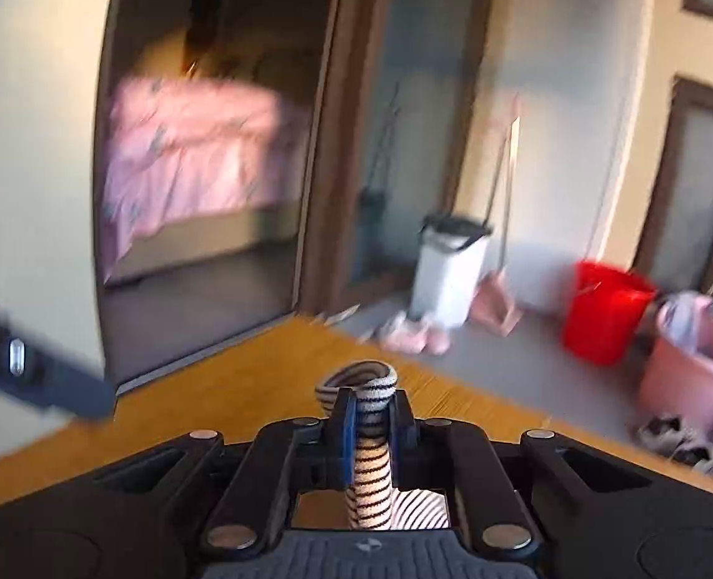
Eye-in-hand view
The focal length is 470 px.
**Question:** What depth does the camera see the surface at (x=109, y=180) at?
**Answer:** Roughly 3.9 feet from the viewpoint.

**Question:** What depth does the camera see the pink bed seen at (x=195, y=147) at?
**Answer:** Roughly 4.7 feet from the viewpoint.

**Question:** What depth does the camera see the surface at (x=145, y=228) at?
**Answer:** Roughly 4.6 feet from the viewpoint.

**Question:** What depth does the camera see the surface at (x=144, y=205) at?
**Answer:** Roughly 4.5 feet from the viewpoint.

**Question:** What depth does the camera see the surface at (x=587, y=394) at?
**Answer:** Roughly 4.4 feet from the viewpoint.

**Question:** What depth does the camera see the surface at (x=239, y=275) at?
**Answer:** Roughly 5.6 feet from the viewpoint.

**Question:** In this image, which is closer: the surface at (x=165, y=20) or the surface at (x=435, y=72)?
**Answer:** Closer: the surface at (x=435, y=72)

